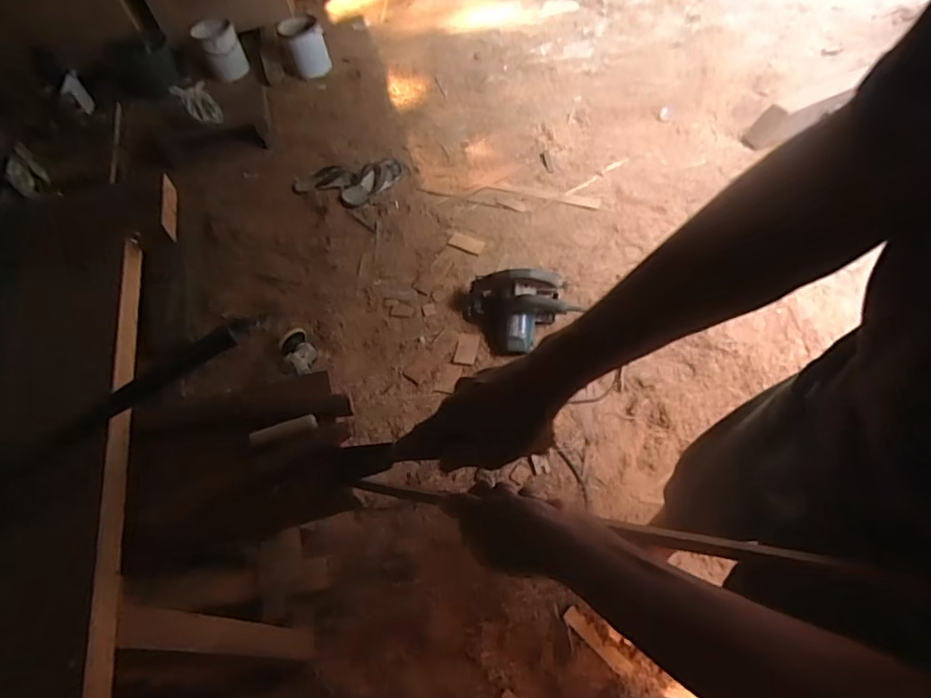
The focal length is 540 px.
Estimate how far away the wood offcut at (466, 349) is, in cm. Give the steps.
Edge pixels: (471, 333), (462, 365)
Actual span: about 9.3 cm
Apparent span = sqrt((471 - 462)^2 + (365 - 333)^2) = 33 px
Depth = focal length * actual span / apparent span = 540 * 9.3 / 33 = 152.2 cm
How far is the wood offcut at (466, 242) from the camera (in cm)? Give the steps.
Edge pixels: (449, 237), (483, 250)
Actual span: about 11.4 cm
Apparent span = sqrt((483 - 449)^2 + (250 - 237)^2) = 36 px
Depth = focal length * actual span / apparent span = 540 * 11.4 / 36 = 171.0 cm
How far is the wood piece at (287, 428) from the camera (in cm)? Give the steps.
Edge pixels: (248, 442), (317, 419)
Actual span: about 7.6 cm
Apparent span = sqrt((317 - 248)^2 + (442 - 419)^2) = 73 px
Depth = focal length * actual span / apparent span = 540 * 7.6 / 73 = 56.2 cm
